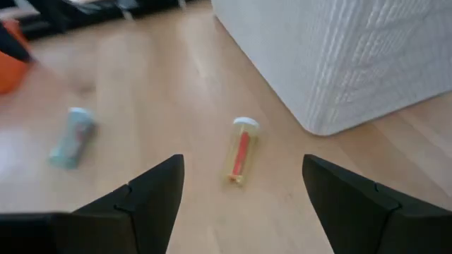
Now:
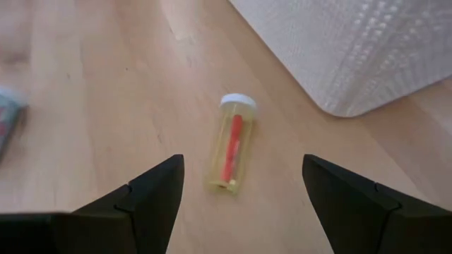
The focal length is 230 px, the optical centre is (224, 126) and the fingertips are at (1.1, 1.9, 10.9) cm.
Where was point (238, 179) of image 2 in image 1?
[244, 176]
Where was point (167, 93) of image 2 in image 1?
[195, 118]
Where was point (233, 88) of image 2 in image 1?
[243, 114]
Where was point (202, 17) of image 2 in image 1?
[221, 61]
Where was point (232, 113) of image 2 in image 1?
[240, 131]
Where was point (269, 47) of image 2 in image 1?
[269, 84]
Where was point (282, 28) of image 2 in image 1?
[274, 68]
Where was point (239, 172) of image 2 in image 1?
[245, 171]
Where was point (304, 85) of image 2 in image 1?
[292, 111]
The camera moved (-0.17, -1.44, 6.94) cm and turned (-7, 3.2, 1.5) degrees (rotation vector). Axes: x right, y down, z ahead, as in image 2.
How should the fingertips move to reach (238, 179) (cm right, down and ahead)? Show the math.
In image 1: (244, 176)
Lens distortion: small
Corrected for the turn = (244, 176) rotated by (7, -3.2, -1.5) degrees = (232, 147)
Parallax in y = 147 - 179 = -32 px
Pixels from centre = 147 - 126 = 21 px
Depth = (focal length * move down - pixels from centre * move ahead) / parallax = (230 * (-1.44) - 21 * 6.94) / (-32) = (-331.2 - 145.74) / (-32) = -476.94 / (-32) = 14.9 cm
Right of the camera = (x - centre x) * depth / focal length = (238 - 224) * 14.9 / 230 = 0.9 cm
Down from the camera = (y - centre y) * depth / focal length = (179 - 126) * 14.9 / 230 = 3.4 cm
From the fingertips = (right, down, depth) - fingertips = (0.9, 3.4, 14.9) - (1.1, 1.9, 10.9) = (-0.2, 1.5, 4.0) cm
Between the fingers? no
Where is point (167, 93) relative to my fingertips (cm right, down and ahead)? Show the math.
In image 1: (195, 118)
Lens distortion: small
Corrected for the turn = (195, 118) rotated by (7, -3.2, -1.5) degrees = (181, 90)
Parallax in x = 181 - 167 = 14 px
Pixels from centre = 181 - 224 = -43 px
Depth = (focal length * move right - pixels from centre * move ahead) / parallax = (230 * (-0.17) - (-43) * 6.94) / 14 = (-39.1 - (-298.42)) / 14 = 259.32 / 14 = 18.5 cm
Right of the camera = (x - centre x) * depth / focal length = (167 - 224) * 18.5 / 230 = -4.6 cm
Down from the camera = (y - centre y) * depth / focal length = (93 - 126) * 18.5 / 230 = -2.7 cm
From the fingertips = (right, down, depth) - fingertips = (-4.6, -2.7, 18.5) - (1.1, 1.9, 10.9) = (-5.7, -4.6, 7.6) cm
Between the fingers? no
